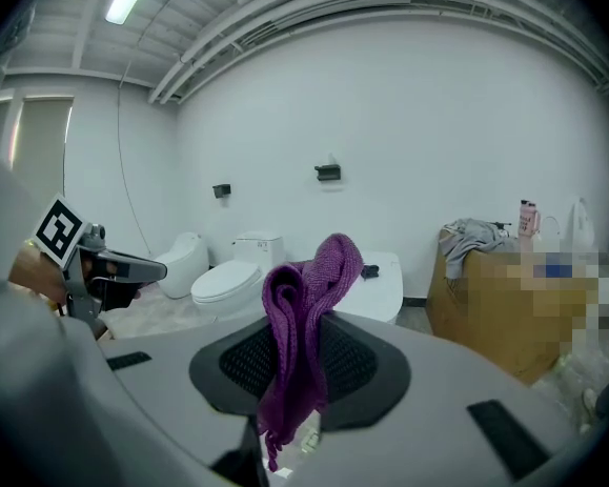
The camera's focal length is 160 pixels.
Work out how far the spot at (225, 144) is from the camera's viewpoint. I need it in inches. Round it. 54 in.
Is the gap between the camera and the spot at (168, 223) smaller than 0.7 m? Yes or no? No.
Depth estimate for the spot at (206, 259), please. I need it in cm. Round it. 171 cm.
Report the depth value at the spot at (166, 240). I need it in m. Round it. 1.83 m.
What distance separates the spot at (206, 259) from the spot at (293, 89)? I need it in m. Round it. 1.94 m.
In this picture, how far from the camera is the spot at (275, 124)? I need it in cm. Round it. 114 cm.
